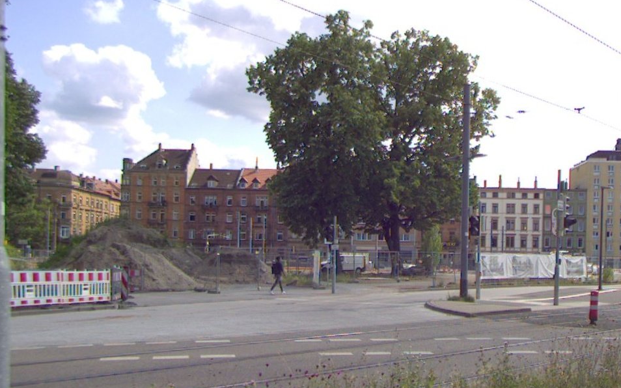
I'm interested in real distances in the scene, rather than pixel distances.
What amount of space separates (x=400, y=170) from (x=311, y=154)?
697 centimetres

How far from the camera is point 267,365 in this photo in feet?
27.3

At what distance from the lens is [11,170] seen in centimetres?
4765

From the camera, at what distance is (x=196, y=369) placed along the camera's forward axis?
26.5ft

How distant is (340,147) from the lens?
4856 centimetres

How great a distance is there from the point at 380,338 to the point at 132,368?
450cm

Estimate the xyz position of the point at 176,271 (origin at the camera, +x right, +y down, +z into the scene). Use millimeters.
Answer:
(-6922, 3917, 34223)

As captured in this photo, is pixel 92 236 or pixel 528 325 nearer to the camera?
pixel 528 325

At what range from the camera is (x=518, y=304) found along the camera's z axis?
18.4 meters

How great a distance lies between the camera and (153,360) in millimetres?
8718

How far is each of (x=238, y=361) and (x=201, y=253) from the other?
36869 mm

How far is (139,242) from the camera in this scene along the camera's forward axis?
41.7 meters

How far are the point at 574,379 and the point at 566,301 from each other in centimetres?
1683

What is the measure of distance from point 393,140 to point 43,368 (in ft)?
143

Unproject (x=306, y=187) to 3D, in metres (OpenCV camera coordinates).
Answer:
(-0.17, -0.45, 54.06)

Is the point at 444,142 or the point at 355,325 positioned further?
the point at 444,142

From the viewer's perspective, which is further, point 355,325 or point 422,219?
point 422,219

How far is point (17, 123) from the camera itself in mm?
44110

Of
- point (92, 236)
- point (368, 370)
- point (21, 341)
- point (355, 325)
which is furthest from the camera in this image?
point (92, 236)

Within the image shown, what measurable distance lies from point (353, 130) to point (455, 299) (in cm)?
3293

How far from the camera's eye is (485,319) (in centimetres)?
1449

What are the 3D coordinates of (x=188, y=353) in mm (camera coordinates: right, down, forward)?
(-1728, 2200, 9210)

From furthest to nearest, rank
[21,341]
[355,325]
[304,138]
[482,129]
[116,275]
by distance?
[482,129] > [304,138] > [116,275] > [355,325] > [21,341]
